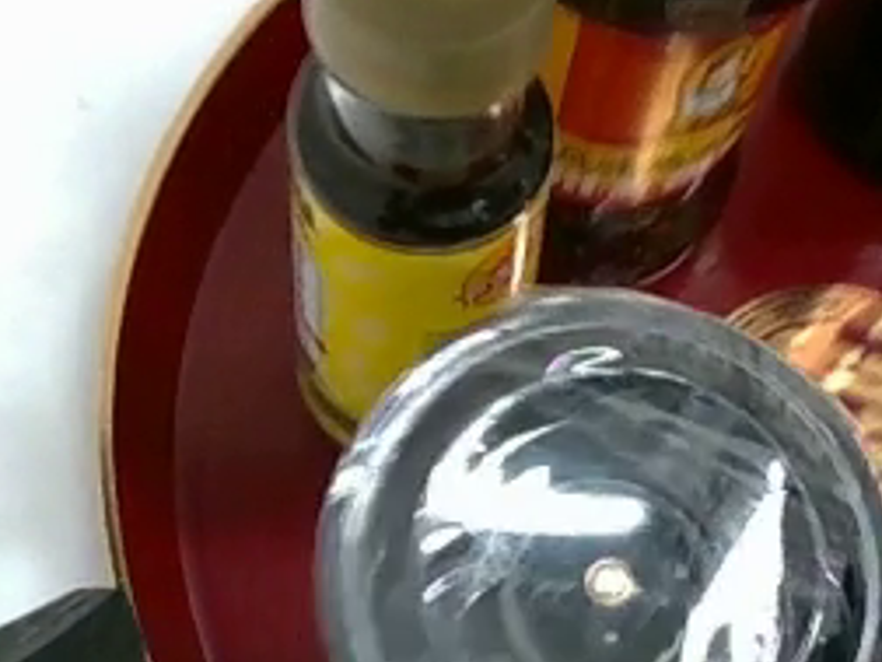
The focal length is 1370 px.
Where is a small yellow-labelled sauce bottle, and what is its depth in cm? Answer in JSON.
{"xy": [421, 138], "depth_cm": 16.8}
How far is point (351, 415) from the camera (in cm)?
24.6
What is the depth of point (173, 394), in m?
0.274
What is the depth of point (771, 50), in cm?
22.9
